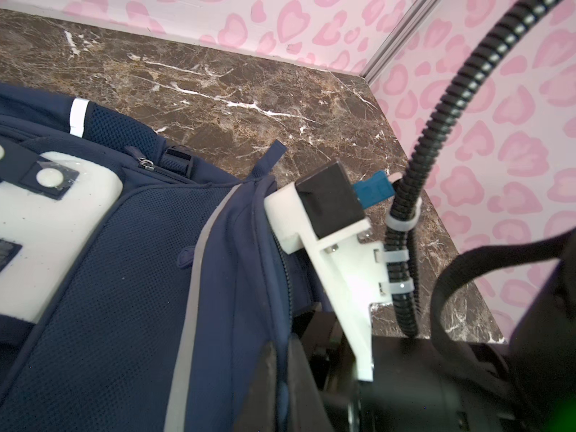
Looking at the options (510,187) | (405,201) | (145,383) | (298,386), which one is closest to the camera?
(298,386)

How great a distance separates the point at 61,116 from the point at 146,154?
0.074 m

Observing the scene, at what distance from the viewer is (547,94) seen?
45.6cm

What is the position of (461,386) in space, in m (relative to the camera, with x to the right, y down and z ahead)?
(0.070, 0.064, 0.099)

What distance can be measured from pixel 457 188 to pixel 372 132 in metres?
0.241

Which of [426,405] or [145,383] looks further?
[145,383]

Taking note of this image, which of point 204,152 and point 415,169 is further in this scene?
point 204,152

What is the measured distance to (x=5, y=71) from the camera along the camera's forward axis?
26.1 centimetres

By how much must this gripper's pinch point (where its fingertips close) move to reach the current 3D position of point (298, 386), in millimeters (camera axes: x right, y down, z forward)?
(7, -6, -26)

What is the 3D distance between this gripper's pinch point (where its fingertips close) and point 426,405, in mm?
63

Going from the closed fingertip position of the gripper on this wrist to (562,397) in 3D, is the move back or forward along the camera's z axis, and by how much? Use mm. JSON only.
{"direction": "back", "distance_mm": 23}

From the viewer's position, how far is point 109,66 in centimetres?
32.4

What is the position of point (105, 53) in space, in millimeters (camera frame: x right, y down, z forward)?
(-256, -212, 329)

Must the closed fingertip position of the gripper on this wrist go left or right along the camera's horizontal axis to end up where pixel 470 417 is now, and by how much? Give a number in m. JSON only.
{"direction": "right", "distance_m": 0.074}

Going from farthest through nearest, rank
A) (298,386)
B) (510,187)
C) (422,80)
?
(422,80), (510,187), (298,386)

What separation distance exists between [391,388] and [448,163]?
0.631m

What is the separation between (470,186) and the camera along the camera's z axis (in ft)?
1.868

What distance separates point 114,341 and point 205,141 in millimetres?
272

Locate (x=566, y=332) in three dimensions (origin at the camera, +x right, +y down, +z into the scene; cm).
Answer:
(7.5, 2.9, 6.8)

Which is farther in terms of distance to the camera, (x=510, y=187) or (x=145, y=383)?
(x=510, y=187)

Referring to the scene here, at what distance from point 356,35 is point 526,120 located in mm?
390

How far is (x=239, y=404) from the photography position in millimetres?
100

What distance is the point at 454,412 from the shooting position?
0.097 metres

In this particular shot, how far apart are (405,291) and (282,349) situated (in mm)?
56

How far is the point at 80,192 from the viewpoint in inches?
6.72

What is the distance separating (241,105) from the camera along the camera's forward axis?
16.19 inches

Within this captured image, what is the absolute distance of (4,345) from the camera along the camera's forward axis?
0.119m
